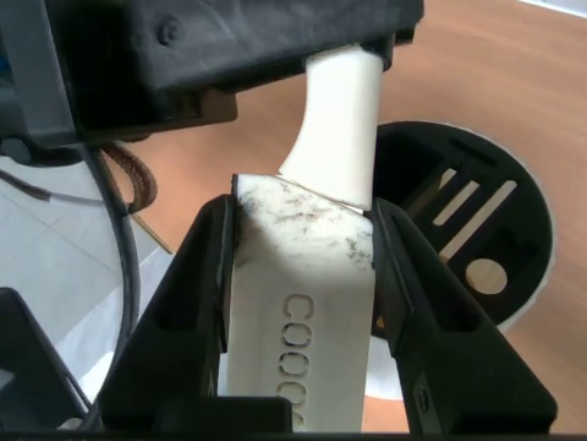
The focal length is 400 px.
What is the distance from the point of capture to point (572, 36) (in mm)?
590

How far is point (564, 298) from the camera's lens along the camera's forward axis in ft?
1.341

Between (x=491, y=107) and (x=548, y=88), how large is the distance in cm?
7.9

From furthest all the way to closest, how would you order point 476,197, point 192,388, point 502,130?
point 502,130 → point 476,197 → point 192,388

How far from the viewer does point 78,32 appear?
9.9cm

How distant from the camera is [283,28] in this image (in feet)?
0.340

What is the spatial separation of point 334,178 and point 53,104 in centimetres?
8.0

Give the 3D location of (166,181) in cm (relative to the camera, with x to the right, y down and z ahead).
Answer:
(-18.5, -5.6, 57.0)

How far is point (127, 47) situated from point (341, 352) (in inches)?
4.31

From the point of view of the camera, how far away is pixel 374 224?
0.403ft

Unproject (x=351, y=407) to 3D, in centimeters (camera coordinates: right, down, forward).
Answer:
(1.7, 5.7, 12.3)

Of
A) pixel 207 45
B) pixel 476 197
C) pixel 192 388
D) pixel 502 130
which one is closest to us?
pixel 192 388

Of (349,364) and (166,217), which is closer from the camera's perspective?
(349,364)

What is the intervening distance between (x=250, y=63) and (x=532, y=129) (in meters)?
0.521

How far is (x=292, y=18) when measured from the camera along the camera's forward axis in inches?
4.04

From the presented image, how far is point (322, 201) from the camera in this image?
125mm

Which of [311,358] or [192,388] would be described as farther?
[311,358]

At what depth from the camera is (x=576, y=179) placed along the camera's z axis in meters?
0.472

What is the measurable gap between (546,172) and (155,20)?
0.502m

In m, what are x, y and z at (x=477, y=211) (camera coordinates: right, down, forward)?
(0.107, -0.006, 0.240)

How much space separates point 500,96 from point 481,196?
38.6 centimetres

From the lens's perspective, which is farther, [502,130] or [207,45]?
[502,130]

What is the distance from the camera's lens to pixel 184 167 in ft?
1.909
